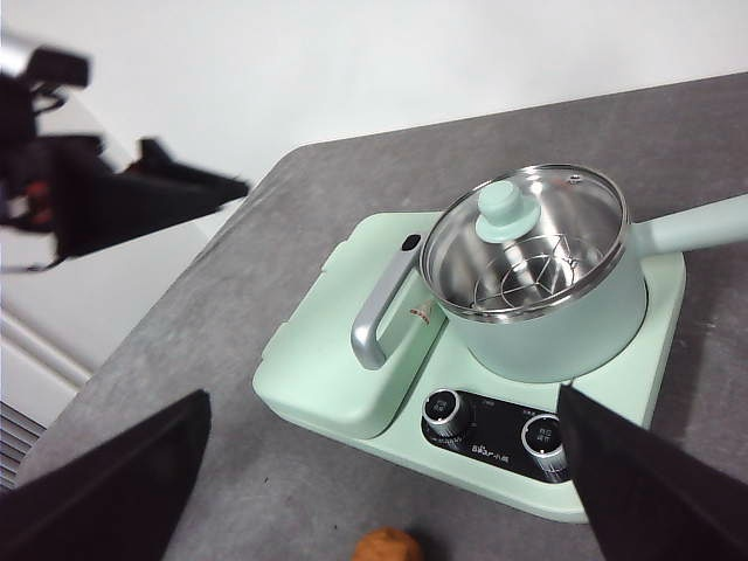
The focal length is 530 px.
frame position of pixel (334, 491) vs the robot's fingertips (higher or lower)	lower
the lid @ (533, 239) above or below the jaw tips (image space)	above
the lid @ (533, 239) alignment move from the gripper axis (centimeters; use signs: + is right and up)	(11.2, -4.3)
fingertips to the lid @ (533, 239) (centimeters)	29.8
